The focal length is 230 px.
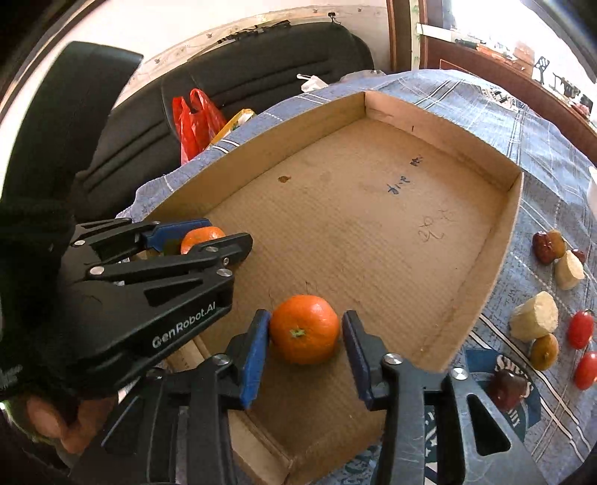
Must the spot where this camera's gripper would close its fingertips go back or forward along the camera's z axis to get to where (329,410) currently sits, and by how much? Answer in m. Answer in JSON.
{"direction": "back", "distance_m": 0.022}

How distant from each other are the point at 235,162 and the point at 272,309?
5.14 inches

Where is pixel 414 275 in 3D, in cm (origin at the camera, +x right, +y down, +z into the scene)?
(7.2, 1.2, 13.8)

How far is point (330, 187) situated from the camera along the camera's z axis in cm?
18.6

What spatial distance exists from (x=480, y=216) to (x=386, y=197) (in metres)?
0.09

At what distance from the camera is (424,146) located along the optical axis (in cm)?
20.3

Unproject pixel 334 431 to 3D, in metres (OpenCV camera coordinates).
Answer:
(0.017, 0.097, 0.100)

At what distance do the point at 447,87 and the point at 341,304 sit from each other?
44.0 centimetres

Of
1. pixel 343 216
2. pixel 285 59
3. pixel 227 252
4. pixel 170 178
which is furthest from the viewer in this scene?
pixel 285 59

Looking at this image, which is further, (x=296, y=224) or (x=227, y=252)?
(x=296, y=224)

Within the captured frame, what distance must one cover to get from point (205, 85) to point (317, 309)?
42.48 inches

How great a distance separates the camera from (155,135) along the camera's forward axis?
0.77 metres

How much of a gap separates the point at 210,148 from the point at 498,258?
301 mm

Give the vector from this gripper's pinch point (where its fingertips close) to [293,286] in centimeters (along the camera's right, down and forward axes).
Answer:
(-0.8, -1.8, 1.8)

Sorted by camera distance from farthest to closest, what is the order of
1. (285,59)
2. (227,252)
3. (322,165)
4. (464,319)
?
1. (285,59)
2. (322,165)
3. (227,252)
4. (464,319)

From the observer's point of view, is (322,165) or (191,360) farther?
(322,165)

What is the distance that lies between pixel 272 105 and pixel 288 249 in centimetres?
97.4

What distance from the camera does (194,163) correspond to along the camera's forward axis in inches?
8.86

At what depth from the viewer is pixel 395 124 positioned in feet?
0.73

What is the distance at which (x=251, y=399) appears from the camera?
0.220ft

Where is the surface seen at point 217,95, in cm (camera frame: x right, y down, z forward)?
(-37.8, -70.3, 76.9)

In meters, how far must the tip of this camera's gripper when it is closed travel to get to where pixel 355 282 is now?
0.04

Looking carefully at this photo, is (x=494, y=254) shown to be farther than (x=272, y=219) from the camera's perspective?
No

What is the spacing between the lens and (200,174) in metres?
0.17

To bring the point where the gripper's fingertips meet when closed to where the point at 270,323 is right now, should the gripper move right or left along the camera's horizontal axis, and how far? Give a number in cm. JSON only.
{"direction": "left", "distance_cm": 1.8}

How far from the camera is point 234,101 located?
31.66 inches

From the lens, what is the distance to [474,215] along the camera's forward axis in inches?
6.04
